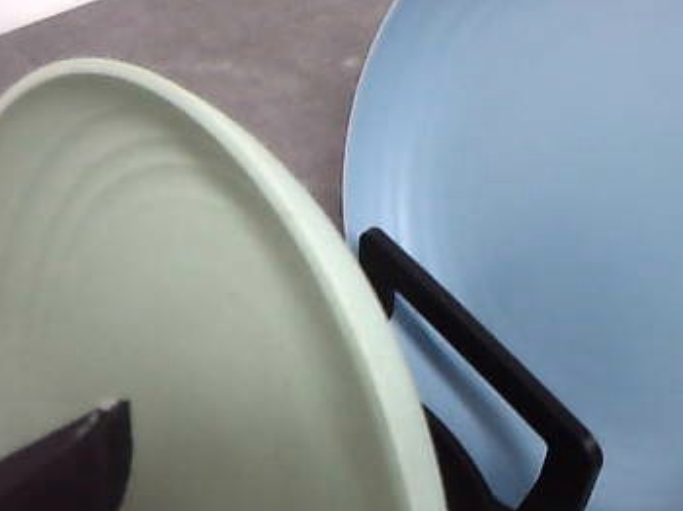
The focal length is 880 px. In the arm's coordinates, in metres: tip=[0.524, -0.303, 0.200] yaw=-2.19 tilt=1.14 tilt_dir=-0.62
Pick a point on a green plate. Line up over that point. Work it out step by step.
Green plate: at (168, 402)
Where the gripper would land: (433, 497)
Gap right in the image ≈ -0.061 m
Gap up in the image ≈ 0.045 m
Image right, in the arm's axes = (cos(yaw), sin(yaw)) = (cos(-2.19), sin(-2.19)) = (-0.580, -0.814)
Image up, in the arm's axes = (-sin(yaw), cos(yaw)) = (0.814, -0.580)
Move = gap right · image right + gap up · image up = -0.061 · (-0.580, -0.814) + 0.045 · (0.814, -0.580) = (0.072, 0.024) m
Goal = tip + move = (0.524, -0.303) + (0.072, 0.024) = (0.596, -0.279) m
Distance to move = √(0.072² + 0.024²) = 0.076 m
Lined up before the move (within 0.02 m)? 0.076 ≥ 0.02, so no
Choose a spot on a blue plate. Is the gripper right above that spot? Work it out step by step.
Blue plate: at (654, 188)
Where the gripper would land: (433, 497)
Gap right in the image ≈ 0.066 m
Gap up in the image ≈ 0.124 m
Image right, in the arm's axes = (cos(yaw), sin(yaw)) = (cos(-2.19), sin(-2.19)) = (-0.580, -0.814)
Image up, in the arm's axes = (-sin(yaw), cos(yaw)) = (0.814, -0.580)
Move = gap right · image right + gap up · image up = 0.066 · (-0.580, -0.814) + 0.124 · (0.814, -0.580) = (0.063, -0.126) m
Goal = tip + move = (0.524, -0.303) + (0.063, -0.126) = (0.587, -0.429) m
Distance to move = √(0.063² + (-0.126)²) = 0.141 m
Lined up (within 0.02 m)? 0.141 ≥ 0.02, so no
